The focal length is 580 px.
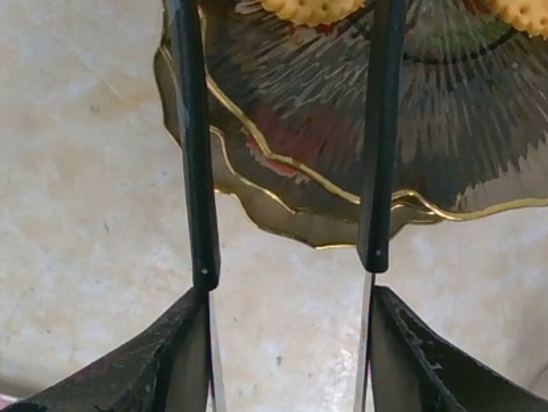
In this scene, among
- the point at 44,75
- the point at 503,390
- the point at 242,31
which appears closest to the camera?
the point at 503,390

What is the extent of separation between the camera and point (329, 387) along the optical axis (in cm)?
42.3

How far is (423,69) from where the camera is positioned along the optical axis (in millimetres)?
180

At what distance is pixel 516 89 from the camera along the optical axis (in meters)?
0.178

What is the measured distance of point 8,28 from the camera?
1.349ft

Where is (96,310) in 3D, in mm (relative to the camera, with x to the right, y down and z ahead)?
(-126, 75, 416)

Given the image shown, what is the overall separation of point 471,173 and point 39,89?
0.335m

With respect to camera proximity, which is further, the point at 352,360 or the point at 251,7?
the point at 352,360

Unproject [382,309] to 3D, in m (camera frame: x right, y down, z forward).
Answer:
(0.023, 0.022, 0.122)

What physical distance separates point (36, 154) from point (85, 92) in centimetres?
5.6

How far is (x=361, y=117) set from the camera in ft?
0.562

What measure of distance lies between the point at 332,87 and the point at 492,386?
0.110 m

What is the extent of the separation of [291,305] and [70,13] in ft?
0.849

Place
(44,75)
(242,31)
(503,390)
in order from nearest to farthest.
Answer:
1. (503,390)
2. (242,31)
3. (44,75)

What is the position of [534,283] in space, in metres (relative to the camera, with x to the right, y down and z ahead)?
(0.200, 0.060, 0.427)

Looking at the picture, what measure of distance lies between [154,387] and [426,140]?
12.3 centimetres

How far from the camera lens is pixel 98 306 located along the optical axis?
0.416 metres

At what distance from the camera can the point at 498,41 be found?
17.9cm

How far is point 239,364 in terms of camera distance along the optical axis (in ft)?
1.379

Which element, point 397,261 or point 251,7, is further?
point 397,261

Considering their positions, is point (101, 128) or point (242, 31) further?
point (101, 128)

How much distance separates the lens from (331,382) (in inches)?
16.65

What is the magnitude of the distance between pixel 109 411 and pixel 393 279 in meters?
0.370
